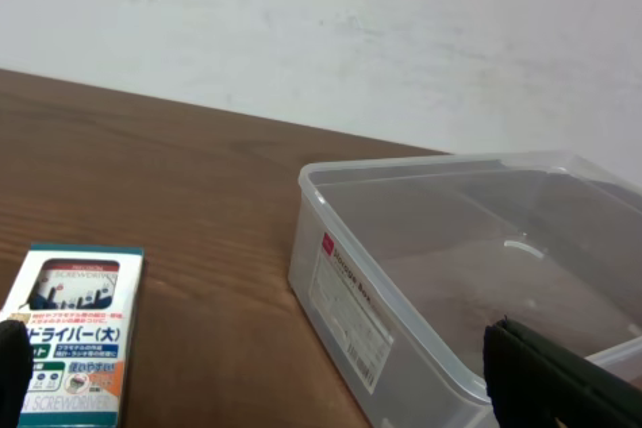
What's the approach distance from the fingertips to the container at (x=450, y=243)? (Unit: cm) 28.7
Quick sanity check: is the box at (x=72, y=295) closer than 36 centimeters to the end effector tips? yes
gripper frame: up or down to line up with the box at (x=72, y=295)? down
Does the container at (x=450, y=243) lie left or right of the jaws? right
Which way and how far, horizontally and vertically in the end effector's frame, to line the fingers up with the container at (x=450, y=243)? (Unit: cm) 17.4 right, 16.6 down
